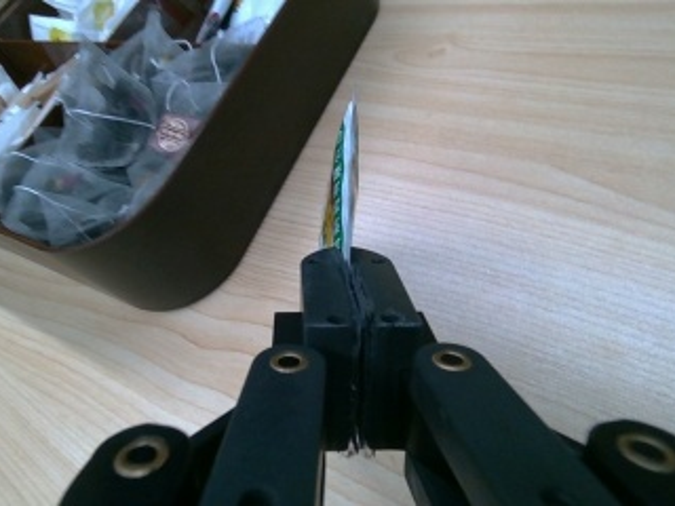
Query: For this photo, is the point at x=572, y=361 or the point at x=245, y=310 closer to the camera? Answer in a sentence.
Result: In the depth comparison of the point at x=572, y=361 and the point at x=245, y=310, the closer one is the point at x=572, y=361.
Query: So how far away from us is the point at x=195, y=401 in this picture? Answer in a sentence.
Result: Relative to the camera, the point at x=195, y=401 sits at a depth of 19.0 cm.
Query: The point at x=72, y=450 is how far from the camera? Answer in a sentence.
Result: The camera sees the point at x=72, y=450 at a depth of 19.4 cm.
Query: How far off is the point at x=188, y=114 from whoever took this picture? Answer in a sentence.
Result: The point at x=188, y=114 lies at roughly 20.6 cm from the camera.
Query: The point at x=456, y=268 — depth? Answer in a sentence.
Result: In this image, the depth of the point at x=456, y=268 is roughly 18.9 cm.
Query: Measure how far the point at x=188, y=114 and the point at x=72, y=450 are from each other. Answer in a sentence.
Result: The estimated distance from the point at x=72, y=450 to the point at x=188, y=114 is 16.0 cm.
